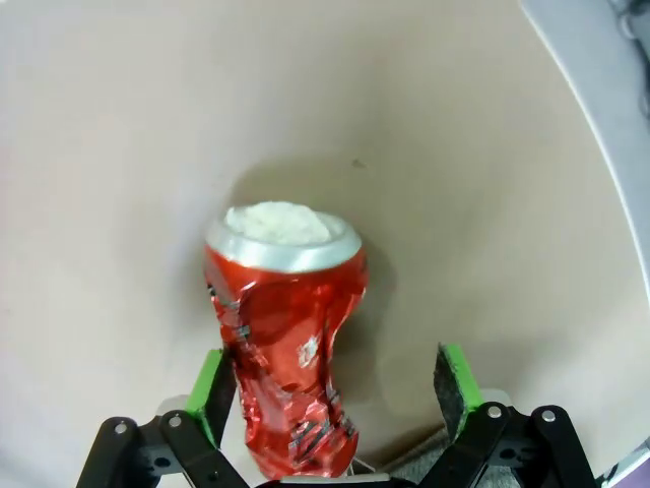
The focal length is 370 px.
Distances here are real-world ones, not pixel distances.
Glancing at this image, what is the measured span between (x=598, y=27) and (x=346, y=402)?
0.738 feet

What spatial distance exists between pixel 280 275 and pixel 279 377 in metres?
0.040

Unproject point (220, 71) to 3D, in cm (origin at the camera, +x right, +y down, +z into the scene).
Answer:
(-3.9, -6.7, 12.3)

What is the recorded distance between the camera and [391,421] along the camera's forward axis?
19.6cm

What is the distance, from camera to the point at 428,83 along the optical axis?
0.411 feet

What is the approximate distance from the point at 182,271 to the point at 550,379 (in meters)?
0.215

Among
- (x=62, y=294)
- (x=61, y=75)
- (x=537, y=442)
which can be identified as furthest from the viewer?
(x=62, y=294)

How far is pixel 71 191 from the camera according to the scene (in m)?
0.139

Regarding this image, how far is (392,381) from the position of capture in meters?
0.182

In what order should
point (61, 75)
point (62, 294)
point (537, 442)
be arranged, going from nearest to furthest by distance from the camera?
1. point (537, 442)
2. point (61, 75)
3. point (62, 294)

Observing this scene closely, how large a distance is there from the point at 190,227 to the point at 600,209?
0.190 metres

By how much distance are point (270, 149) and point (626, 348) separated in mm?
248

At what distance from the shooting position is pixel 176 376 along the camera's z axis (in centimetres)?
18.1

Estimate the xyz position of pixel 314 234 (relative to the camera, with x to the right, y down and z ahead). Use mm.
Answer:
(-4, -5, 115)

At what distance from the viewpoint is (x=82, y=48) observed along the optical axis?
0.114m

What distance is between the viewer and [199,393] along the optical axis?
0.342 feet

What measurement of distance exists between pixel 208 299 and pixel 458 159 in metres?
0.122

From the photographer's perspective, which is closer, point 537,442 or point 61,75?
point 537,442

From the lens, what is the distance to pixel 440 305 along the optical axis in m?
0.164

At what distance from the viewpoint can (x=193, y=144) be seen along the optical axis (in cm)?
13.4

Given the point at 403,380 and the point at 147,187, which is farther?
the point at 403,380

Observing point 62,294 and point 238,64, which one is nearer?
point 238,64

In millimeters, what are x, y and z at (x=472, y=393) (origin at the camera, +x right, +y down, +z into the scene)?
(43, 41, 96)
